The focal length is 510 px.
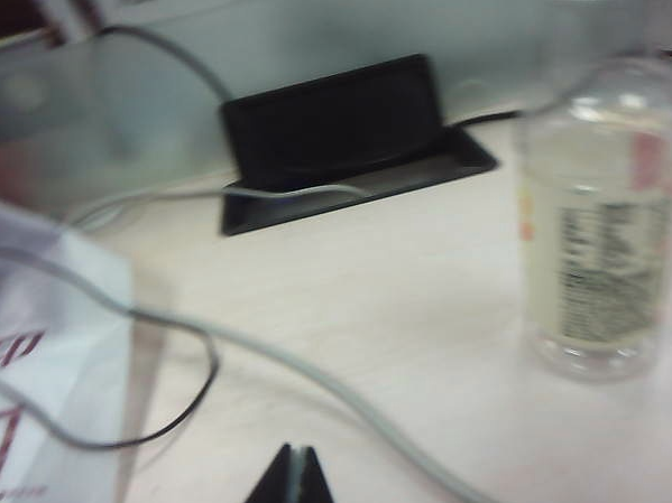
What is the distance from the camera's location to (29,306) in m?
0.364

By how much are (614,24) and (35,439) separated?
0.323 metres

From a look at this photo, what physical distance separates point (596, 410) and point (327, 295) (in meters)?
0.181

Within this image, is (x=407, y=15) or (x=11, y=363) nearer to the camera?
(x=11, y=363)

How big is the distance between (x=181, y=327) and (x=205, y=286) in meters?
0.047

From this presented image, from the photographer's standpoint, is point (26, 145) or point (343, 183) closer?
point (343, 183)

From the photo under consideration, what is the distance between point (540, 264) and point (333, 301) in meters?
0.153

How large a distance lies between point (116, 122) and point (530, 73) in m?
0.454

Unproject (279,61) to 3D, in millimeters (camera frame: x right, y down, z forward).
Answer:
(-58, -197, 528)

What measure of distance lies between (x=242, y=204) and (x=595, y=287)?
356 millimetres

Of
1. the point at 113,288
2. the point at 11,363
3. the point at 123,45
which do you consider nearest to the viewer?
the point at 11,363

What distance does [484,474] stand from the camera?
0.227 meters

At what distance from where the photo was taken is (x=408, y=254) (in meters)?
0.377

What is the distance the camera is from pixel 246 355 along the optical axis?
0.324 m

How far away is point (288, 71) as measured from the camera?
21.05 inches

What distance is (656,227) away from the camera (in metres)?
0.204

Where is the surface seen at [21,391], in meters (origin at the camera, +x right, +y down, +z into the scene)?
(-0.180, 0.080, 0.297)

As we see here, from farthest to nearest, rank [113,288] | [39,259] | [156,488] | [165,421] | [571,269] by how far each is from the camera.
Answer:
[39,259] > [113,288] > [165,421] > [156,488] > [571,269]

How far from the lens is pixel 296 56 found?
52.7 cm

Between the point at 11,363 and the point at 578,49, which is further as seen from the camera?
the point at 11,363

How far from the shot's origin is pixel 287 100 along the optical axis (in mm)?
529

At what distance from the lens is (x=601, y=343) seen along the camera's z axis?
0.238m

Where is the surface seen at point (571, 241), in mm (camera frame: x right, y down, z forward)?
(99, -4, 214)
